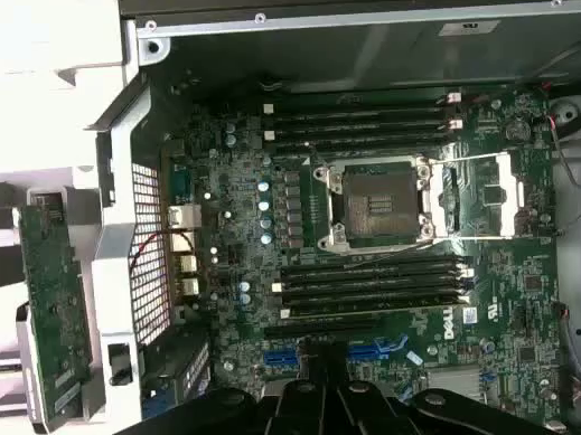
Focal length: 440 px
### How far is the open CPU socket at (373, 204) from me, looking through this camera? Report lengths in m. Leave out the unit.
0.349

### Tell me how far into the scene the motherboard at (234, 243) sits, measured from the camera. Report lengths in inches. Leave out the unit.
13.8

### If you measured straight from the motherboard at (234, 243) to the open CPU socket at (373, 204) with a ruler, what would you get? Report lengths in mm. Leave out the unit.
114

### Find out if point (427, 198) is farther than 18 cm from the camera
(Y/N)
Y

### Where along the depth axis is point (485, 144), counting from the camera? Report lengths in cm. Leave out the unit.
35.0

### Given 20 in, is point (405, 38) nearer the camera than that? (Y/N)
Y

